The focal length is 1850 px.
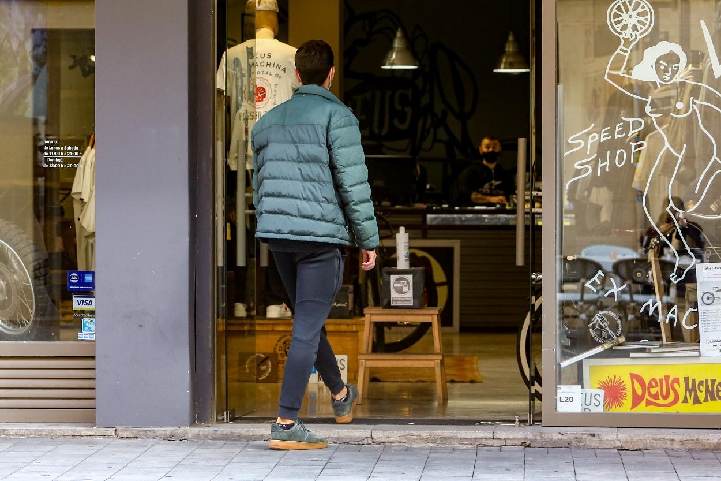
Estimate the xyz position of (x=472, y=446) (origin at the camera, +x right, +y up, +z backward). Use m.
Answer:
(0.52, -0.95, -8.53)

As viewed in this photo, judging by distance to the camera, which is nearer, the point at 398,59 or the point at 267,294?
the point at 267,294

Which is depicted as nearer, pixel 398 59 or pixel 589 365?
pixel 589 365

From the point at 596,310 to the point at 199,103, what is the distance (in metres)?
2.17

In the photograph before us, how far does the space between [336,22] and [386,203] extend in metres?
3.91

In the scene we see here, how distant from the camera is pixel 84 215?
958 centimetres

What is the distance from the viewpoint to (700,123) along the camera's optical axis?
8.77m

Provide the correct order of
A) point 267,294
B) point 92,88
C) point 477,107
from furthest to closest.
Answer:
point 477,107 > point 267,294 > point 92,88

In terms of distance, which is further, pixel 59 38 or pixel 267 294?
pixel 267 294

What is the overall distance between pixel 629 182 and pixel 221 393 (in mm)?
2254

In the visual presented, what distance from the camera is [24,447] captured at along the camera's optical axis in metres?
8.58

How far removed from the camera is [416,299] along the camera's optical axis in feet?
35.9

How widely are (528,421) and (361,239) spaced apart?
138 cm

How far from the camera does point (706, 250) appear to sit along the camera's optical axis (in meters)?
8.77

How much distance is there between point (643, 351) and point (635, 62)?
4.52 ft

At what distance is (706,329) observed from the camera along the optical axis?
875 centimetres

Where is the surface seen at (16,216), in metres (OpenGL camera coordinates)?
(-1.81, 0.13, -9.73)

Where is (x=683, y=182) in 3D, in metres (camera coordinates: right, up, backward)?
(1.54, 0.28, -8.81)

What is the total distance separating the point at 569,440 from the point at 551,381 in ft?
1.20

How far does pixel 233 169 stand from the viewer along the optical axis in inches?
362

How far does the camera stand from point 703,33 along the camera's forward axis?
8.75 m

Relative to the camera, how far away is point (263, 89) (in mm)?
10934

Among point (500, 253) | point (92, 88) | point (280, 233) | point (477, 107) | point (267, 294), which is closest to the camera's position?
point (280, 233)
